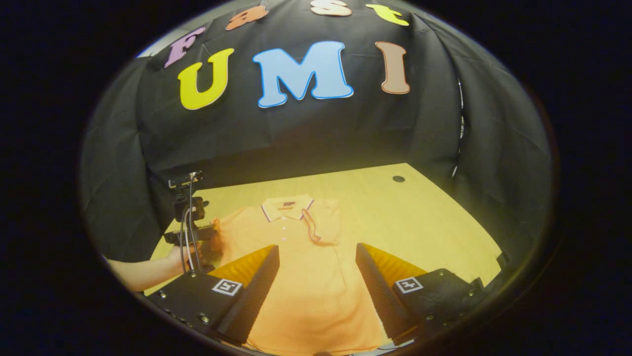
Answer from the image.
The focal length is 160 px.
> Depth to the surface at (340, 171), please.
The depth is 690 mm.
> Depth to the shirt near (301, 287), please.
The depth is 255 mm.
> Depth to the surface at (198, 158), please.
The depth is 564 mm.
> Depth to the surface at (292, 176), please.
The depth is 675 mm.
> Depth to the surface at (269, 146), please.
The depth is 587 mm.
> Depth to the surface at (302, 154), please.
The depth is 623 mm.
